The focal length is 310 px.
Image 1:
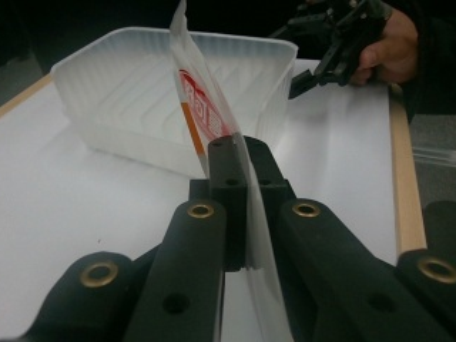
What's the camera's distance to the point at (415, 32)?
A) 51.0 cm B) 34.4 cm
B
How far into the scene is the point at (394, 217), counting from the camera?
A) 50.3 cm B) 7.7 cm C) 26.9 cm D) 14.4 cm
C
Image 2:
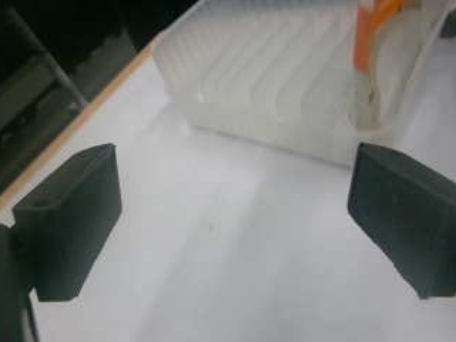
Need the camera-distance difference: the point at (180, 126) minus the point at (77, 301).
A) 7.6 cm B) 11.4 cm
B
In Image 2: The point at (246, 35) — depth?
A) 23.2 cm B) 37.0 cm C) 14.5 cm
B
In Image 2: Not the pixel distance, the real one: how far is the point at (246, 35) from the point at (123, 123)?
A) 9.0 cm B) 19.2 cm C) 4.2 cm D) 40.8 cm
B
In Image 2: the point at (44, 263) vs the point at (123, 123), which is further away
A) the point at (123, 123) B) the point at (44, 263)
A
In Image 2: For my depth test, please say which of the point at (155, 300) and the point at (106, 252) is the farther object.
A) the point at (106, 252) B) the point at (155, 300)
A
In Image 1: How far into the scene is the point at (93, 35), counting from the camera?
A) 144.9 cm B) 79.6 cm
A
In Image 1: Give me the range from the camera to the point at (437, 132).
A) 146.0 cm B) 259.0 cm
A
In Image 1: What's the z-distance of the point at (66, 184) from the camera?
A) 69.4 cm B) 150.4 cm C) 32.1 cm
C
